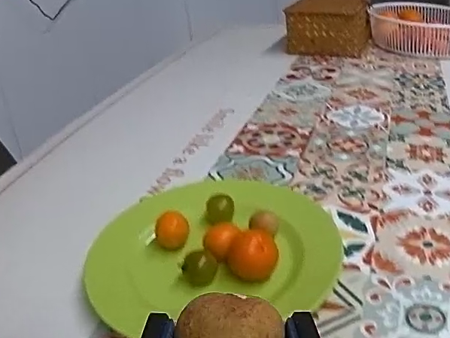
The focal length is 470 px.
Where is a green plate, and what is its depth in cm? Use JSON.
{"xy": [132, 279], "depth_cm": 38.5}
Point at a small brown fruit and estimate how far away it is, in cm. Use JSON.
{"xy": [228, 336], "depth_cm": 10.9}
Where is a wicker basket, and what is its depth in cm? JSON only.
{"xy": [328, 24], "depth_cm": 85.8}
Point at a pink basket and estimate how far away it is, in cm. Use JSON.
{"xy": [403, 28], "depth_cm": 82.8}
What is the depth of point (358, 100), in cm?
67.9
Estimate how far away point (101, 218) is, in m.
0.48
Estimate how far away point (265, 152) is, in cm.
56.9
